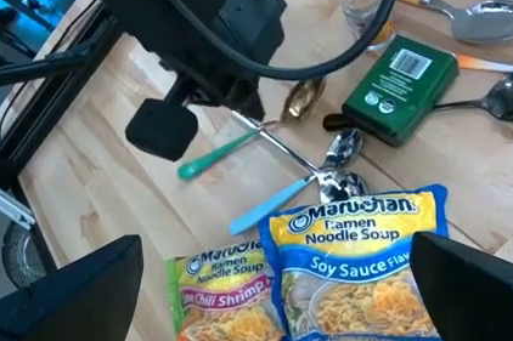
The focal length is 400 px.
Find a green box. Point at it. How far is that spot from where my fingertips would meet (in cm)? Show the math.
Where the fingertips would meet: pixel (287, 255), depth ≈ 10.9 cm
Green box: pixel (402, 86), depth ≈ 32.6 cm
Ahead = object depth - fingertip depth = 32.6 - 10.9 = 21.7 cm
Right of the fingertips ≈ 11.7 cm
Down from the fingertips ≈ -10.2 cm
Total distance = √(ahead² + right² + down²) = √(21.7² + 11.7² + (-10.2)²) = 26.7 cm
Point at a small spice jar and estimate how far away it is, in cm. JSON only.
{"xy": [362, 0], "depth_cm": 34.0}
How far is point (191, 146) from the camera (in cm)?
47.0
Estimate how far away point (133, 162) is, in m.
0.515
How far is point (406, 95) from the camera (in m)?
0.322
